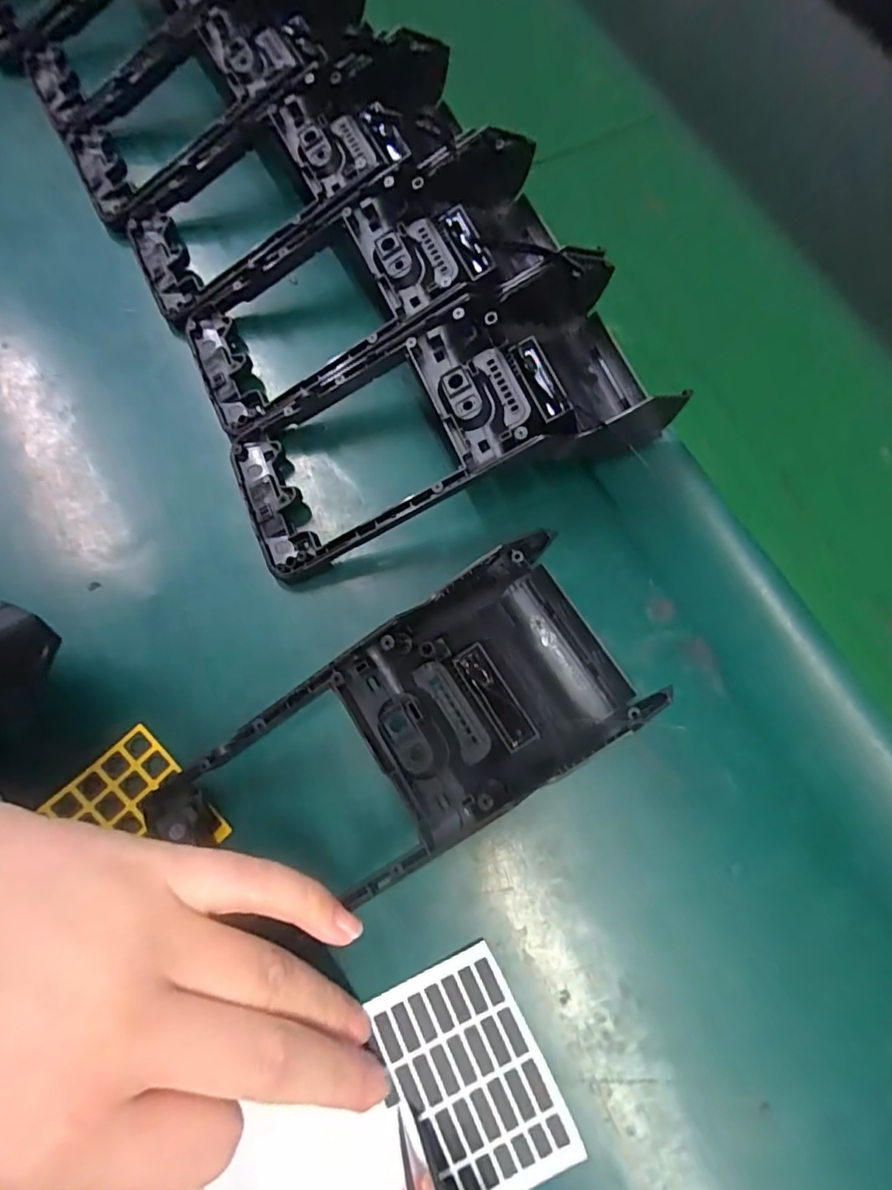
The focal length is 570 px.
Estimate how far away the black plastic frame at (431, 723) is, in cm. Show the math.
Opposite edges: (143, 818), (550, 544)
Real size ≈ 17.5 cm
Size in the image = sqrt((550 - 143)^2 + (818 - 544)^2) = 491 px
Depth = focal length * real size / size in the image = 570 * 17.5 / 491 = 20.3 cm
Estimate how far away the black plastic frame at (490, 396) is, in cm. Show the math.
Opposite edges: (267, 569), (690, 393)
Real size ≈ 19.1 cm
Size in the image = sqrt((690 - 267)^2 + (569 - 393)^2) = 458 px
Depth = focal length * real size / size in the image = 570 * 19.1 / 458 = 23.8 cm
